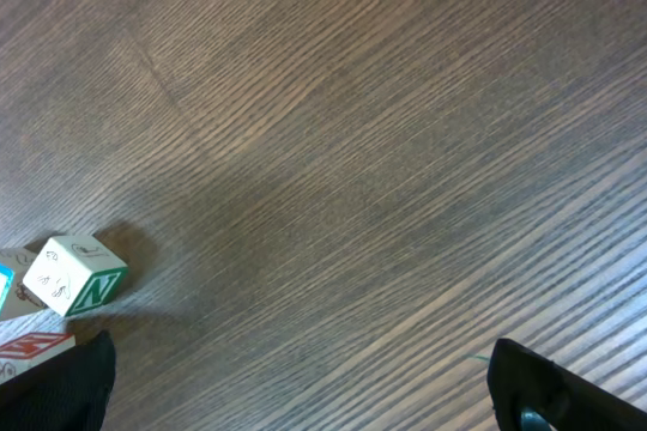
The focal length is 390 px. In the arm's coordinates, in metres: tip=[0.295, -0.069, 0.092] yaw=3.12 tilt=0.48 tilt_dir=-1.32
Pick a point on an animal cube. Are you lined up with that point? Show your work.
Animal cube: pixel (74, 274)
Spot straight below the gripper: (331, 291)
Error right in the image ≈ -0.124 m
Error up in the image ≈ 0.009 m
Image right, in the arm's axes = (cos(yaw), sin(yaw)) = (cos(3.12), sin(3.12)) = (-1.000, 0.022)
Image up, in the arm's axes = (-sin(yaw), cos(yaw)) = (-0.022, -1.000)
Move = error right · image right + error up · image up = -0.124 · (-1.000, 0.022) + 0.009 · (-0.022, -1.000) = (0.124, -0.012) m
Goal = tip + move = (0.295, -0.069) + (0.124, -0.012) = (0.419, -0.081) m
Length of the move = √(0.124² + (-0.012)²) = 0.125 m
Lined up (within 0.02 m)? 0.125 ≥ 0.02, so no
